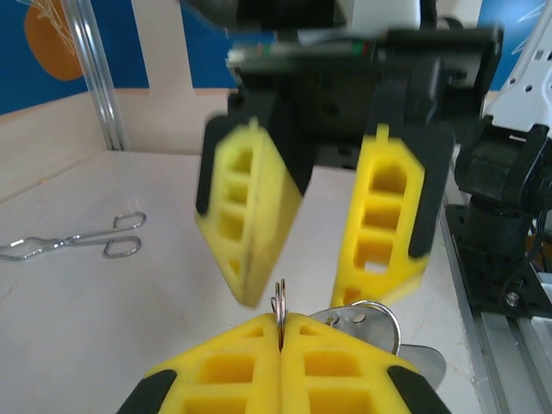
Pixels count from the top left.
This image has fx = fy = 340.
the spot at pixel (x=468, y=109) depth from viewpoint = 12.3 centimeters
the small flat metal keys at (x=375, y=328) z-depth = 10.1 centimeters
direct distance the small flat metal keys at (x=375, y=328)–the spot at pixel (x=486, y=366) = 24.4 centimeters
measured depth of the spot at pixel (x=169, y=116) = 79.1 centimeters
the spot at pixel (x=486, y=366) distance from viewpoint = 27.5 centimeters
